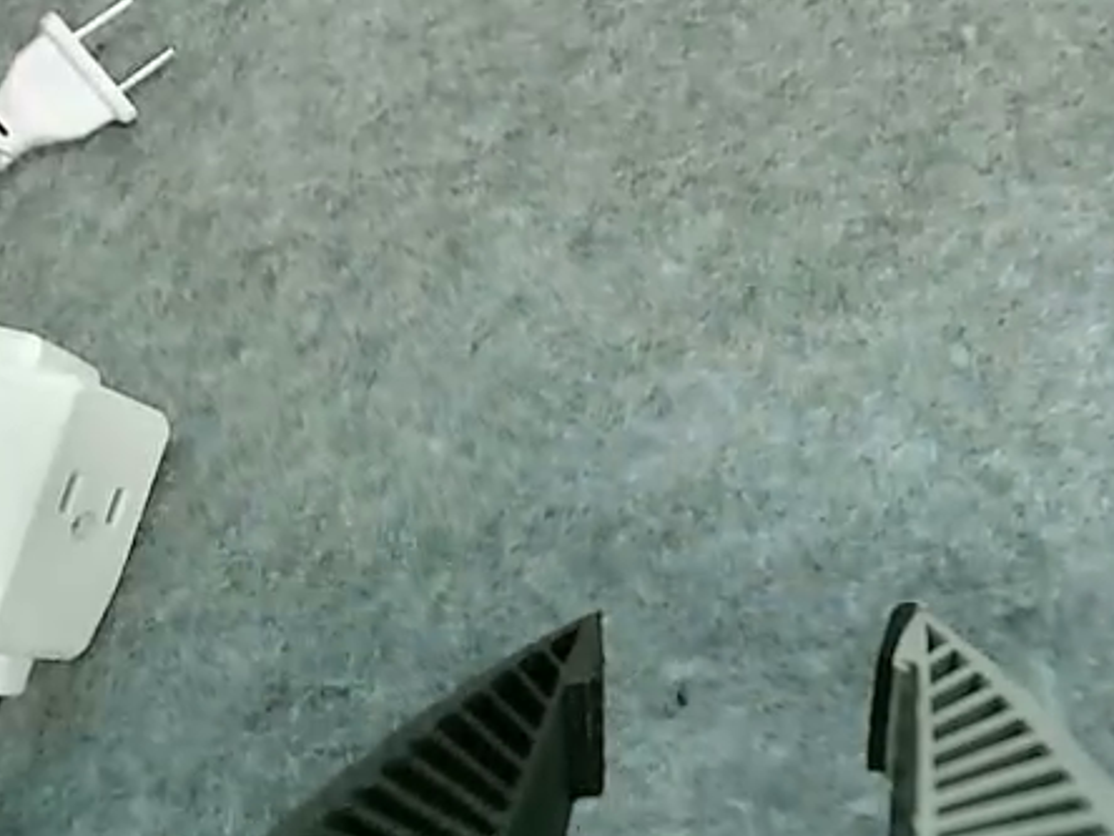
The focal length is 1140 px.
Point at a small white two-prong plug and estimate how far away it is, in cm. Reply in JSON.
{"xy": [58, 94], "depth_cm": 23.3}
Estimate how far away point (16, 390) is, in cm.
19.4
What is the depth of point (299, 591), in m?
0.207
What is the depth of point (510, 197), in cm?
22.1
